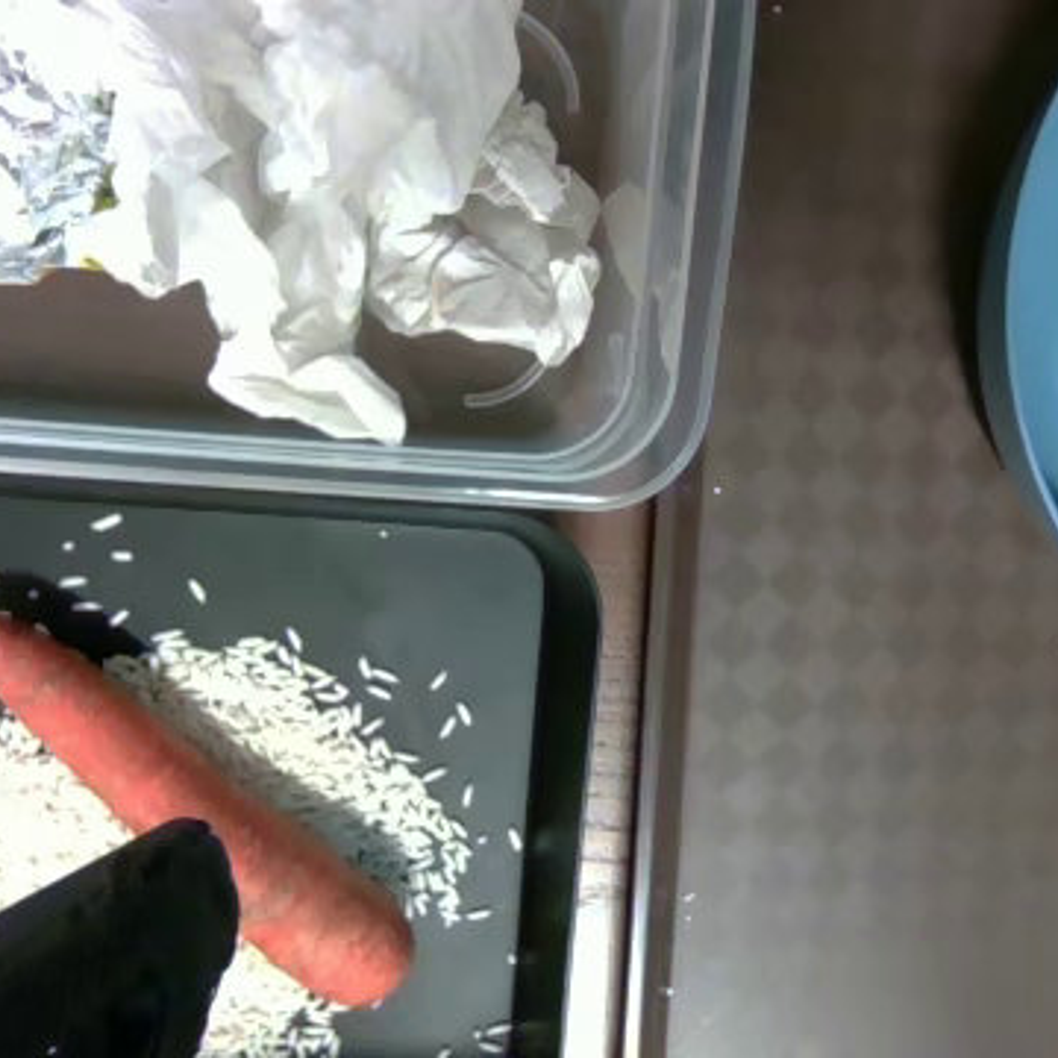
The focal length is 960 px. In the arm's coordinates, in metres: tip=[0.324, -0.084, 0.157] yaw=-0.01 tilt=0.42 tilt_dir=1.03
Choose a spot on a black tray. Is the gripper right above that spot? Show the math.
Black tray: at (436, 589)
Spot straight below the gripper: (531, 598)
Error right in the image ~ -0.025 m
Error up in the image ~ 0.003 m
Image right, in the arm's axes = (cos(yaw), sin(yaw)) = (cos(-0.01), sin(-0.01)) = (1.000, -0.010)
Image up, in the arm's axes = (-sin(yaw), cos(yaw)) = (0.010, 1.000)
Move = error right * image right + error up * image up = -0.025 * (1.000, -0.010) + 0.003 * (0.010, 1.000) = (-0.025, 0.003) m
Target = tip + move = (0.324, -0.084) + (-0.025, 0.003) = (0.299, -0.081) m
Length of the move = sqrt((-0.025)**2 + 0.003**2) = 0.025 m
Lined up (within 0.02 m)? 0.025 >= 0.02, so no
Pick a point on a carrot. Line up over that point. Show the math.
Carrot: at (324, 924)
Spot straight below the gripper: (531, 598)
Error right in the image ~ -0.051 m
Error up in the image ~ -0.073 m
Image right, in the arm's axes = (cos(yaw), sin(yaw)) = (cos(-0.01), sin(-0.01)) = (1.000, -0.010)
Image up, in the arm's axes = (-sin(yaw), cos(yaw)) = (0.010, 1.000)
Move = error right * image right + error up * image up = -0.051 * (1.000, -0.010) + (-0.073) * (0.010, 1.000) = (-0.052, -0.072) m
Target = tip + move = (0.324, -0.084) + (-0.052, -0.072) = (0.272, -0.156) m
Length of the move = sqrt((-0.052)**2 + (-0.072)**2) = 0.089 m
Already lined up (within 0.02 m)? 0.089 >= 0.02, so no
